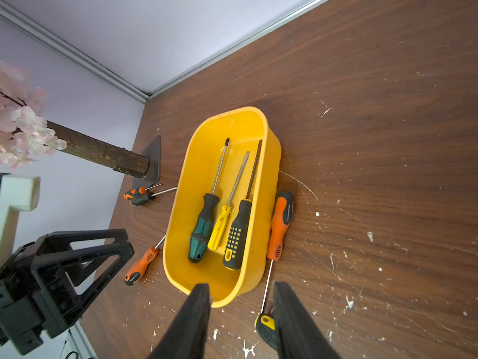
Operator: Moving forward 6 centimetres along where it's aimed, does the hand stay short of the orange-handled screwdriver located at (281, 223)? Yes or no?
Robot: Yes
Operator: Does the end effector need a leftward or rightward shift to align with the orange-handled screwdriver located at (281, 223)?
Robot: Right
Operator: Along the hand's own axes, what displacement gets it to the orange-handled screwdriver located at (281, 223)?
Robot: Right: 6.0 centimetres, down: 7.1 centimetres, forward: 14.4 centimetres
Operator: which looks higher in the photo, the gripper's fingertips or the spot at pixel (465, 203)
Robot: The spot at pixel (465, 203)
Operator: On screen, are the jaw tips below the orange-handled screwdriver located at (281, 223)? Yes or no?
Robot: Yes
